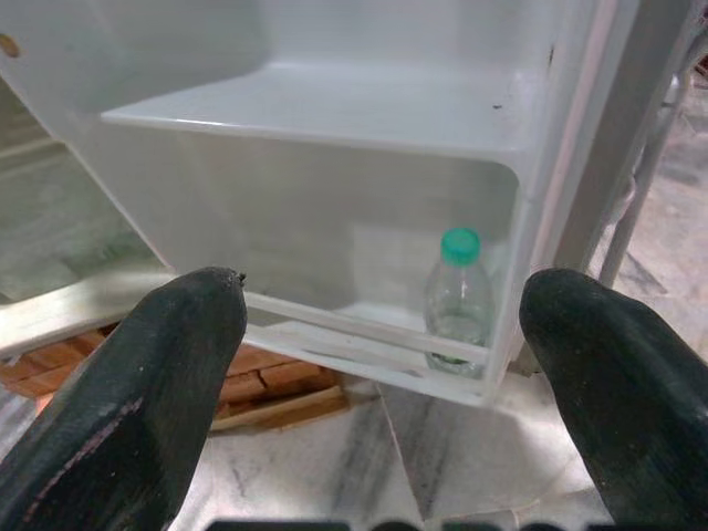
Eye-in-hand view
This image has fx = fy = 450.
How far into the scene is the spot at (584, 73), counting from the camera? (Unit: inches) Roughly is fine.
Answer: 7 in
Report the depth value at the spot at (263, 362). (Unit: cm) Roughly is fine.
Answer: 74 cm
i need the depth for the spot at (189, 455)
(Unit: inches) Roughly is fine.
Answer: 3 in
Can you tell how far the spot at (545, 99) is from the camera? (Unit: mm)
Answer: 211 mm
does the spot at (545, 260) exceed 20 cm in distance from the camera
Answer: Yes
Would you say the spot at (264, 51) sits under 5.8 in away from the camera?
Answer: No
